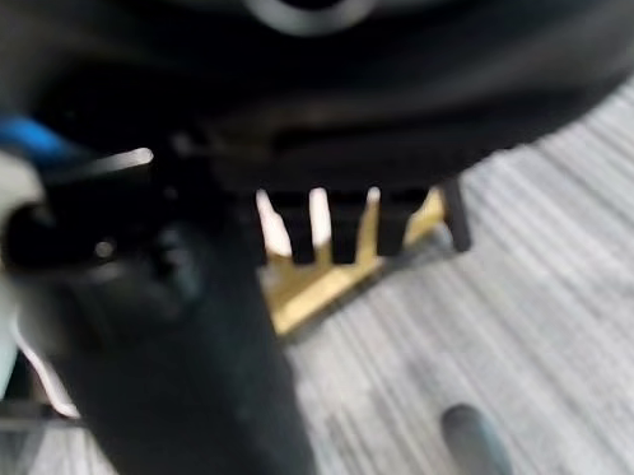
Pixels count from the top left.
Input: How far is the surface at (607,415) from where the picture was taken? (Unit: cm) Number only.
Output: 42.9
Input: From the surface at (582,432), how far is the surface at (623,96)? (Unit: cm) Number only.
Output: 49.3
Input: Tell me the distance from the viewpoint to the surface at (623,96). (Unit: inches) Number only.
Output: 22.1
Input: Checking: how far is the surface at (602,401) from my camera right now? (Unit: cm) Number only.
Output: 43.7
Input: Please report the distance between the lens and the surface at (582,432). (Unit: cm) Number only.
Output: 43.2
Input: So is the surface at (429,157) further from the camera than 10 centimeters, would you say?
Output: No
